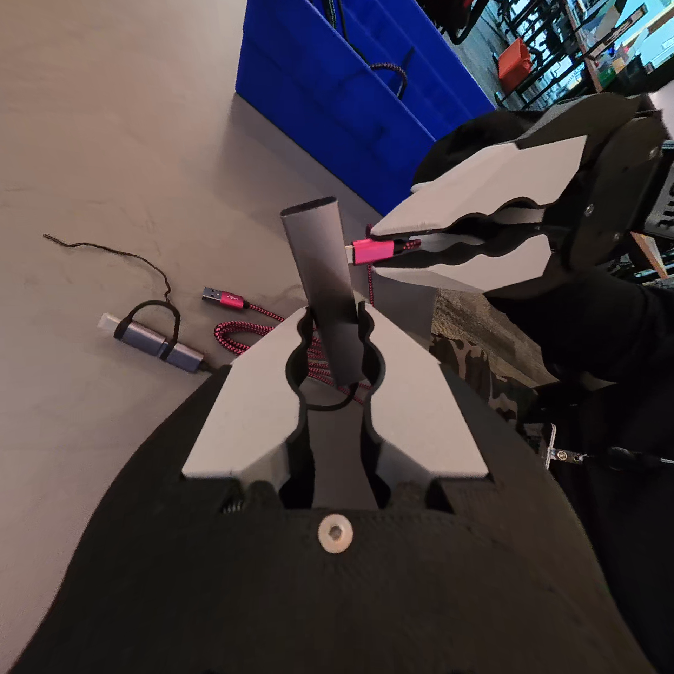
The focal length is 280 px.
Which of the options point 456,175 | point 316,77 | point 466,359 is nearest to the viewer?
point 456,175

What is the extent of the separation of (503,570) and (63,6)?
1.320 feet

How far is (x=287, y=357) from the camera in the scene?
0.10m

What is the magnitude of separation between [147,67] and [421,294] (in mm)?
337

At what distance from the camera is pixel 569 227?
148mm

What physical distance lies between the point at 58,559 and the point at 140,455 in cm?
14.4

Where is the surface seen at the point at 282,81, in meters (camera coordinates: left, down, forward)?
(0.050, -0.233, 0.258)

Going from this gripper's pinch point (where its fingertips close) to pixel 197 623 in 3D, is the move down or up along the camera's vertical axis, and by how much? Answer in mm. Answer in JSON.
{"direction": "down", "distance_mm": 56}

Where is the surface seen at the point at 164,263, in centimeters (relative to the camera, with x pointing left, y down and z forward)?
(12.4, -5.3, 20.3)

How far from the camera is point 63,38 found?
0.21 metres

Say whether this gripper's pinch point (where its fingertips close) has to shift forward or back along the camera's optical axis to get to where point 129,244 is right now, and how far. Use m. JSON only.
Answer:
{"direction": "forward", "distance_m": 0.042}

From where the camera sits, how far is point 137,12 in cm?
24.4

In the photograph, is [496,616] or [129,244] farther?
[129,244]

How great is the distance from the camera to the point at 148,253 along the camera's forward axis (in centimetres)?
19.9

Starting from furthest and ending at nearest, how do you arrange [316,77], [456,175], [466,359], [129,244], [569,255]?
[466,359]
[316,77]
[129,244]
[569,255]
[456,175]

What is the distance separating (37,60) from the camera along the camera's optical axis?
19.3 cm

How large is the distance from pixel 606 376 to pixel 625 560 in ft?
0.69

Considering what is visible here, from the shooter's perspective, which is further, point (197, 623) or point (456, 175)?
point (456, 175)

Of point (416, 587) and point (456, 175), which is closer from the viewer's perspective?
point (416, 587)

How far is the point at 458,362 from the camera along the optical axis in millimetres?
452

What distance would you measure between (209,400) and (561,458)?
37.3 centimetres

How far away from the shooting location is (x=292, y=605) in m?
0.04

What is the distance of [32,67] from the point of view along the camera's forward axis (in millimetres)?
190

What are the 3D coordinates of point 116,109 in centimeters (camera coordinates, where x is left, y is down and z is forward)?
(16.6, -17.1, 21.3)

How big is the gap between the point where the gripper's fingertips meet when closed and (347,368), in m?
0.04

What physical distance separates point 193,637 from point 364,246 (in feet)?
0.38

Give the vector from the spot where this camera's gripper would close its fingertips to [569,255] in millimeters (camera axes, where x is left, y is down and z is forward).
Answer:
(-125, -28, 1)
